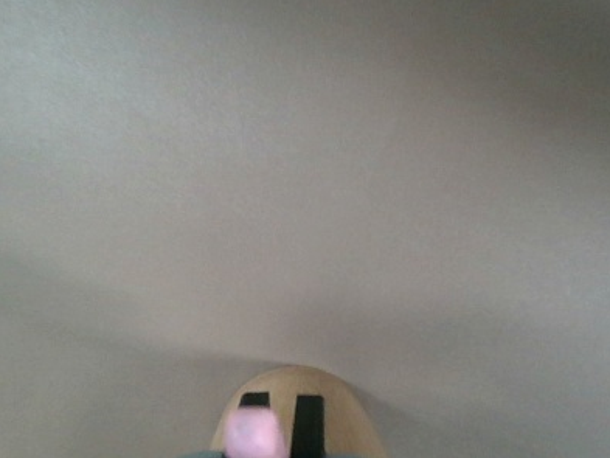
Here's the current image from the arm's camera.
Q1. how far behind the pink chopstick at (253, 451), depth-wise, is the tan cup at (346, 426)?
A1. The tan cup at (346, 426) sits 16.0 cm further back.

Q2. Distance of the surface at (480, 308) from camera < 13 cm?
A2. Nope

Q3. What's the camera's distance to the surface at (359, 162)?
A3. 30.9 cm.

Q4. Is it more than 20 cm from the camera to the surface at (491, 213)?
A4. Yep

Q5. How far off is the surface at (556, 81) from whoever took this picture?
A5. The surface at (556, 81) sits about 31.0 cm away.

Q6. Straight-line distance, the pink chopstick at (253, 451) to the tan cup at (346, 426)?
A6. Somewhere around 17.0 cm.

Q7. Estimate the camera's range to the surface at (109, 253).
A7. 30.8 cm or so.

